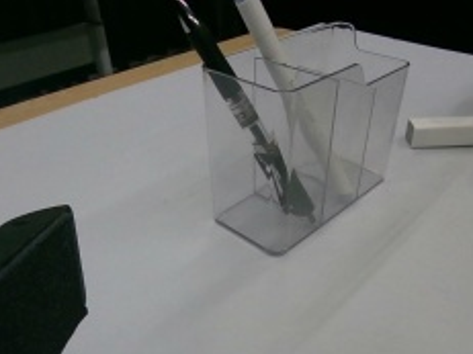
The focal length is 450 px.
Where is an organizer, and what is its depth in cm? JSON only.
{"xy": [328, 119], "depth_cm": 23.9}
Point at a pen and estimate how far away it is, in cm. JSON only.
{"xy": [293, 199], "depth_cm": 25.2}
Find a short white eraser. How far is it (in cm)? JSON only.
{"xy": [471, 129], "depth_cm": 36.3}
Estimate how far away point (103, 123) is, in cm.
41.7
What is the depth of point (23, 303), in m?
0.074
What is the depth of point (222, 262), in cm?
26.6
